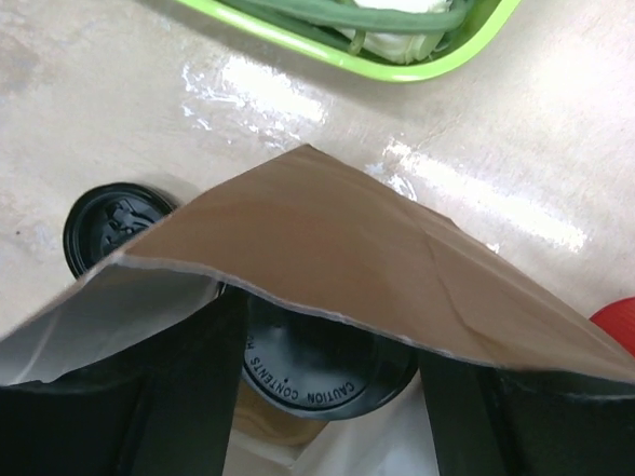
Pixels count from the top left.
straight-line distance the surface at x=500, y=173 to the surface at x=477, y=84	6.6 centimetres
straight-line distance the surface at x=490, y=144 to the surface at x=308, y=111	13.7 centimetres
straight-line distance the surface at x=207, y=419 to the surface at x=315, y=24	22.0 centimetres
shallower of the surface at x=156, y=440 and the surface at x=477, y=84	the surface at x=156, y=440
measured depth of the surface at x=500, y=173	30.9 centimetres
which farther the surface at x=490, y=144 vs the surface at x=315, y=24	the surface at x=490, y=144
